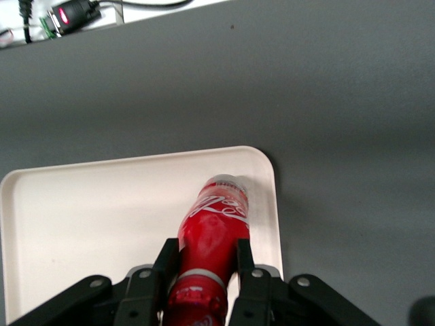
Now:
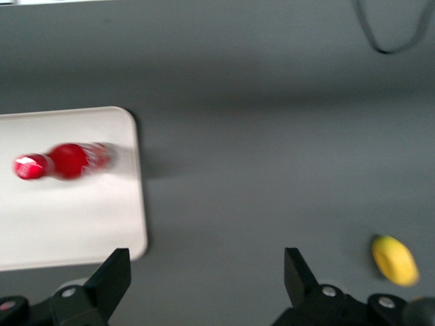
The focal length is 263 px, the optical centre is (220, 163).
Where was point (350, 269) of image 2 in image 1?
out of view
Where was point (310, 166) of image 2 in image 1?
out of view
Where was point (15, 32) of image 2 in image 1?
[123, 57]
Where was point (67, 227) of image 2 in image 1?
hidden
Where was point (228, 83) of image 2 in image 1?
[425, 99]
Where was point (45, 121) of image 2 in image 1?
[153, 168]
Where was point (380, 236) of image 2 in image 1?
out of view
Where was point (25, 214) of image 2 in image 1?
hidden
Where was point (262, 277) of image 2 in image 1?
out of view
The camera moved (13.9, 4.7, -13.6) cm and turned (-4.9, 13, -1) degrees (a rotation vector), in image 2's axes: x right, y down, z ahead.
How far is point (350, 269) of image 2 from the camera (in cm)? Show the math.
Match in image 1: out of view, so can't triangulate
Estimated depth ≈ 47.9 cm
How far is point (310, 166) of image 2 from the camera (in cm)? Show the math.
Match in image 1: out of view, so can't triangulate
Estimated depth ≈ 46.2 cm
